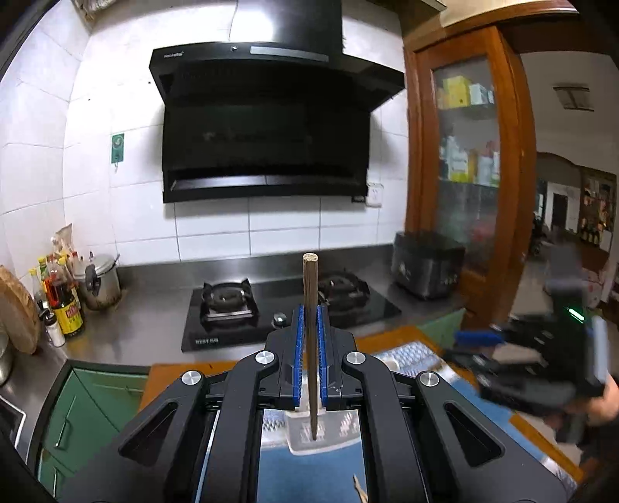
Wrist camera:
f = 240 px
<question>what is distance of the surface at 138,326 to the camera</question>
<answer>63.5 centimeters</answer>
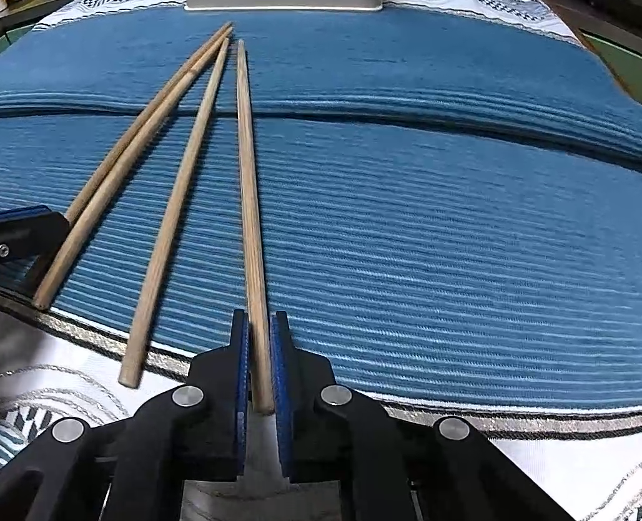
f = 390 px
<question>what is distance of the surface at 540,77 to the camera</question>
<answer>23.0 centimeters</answer>
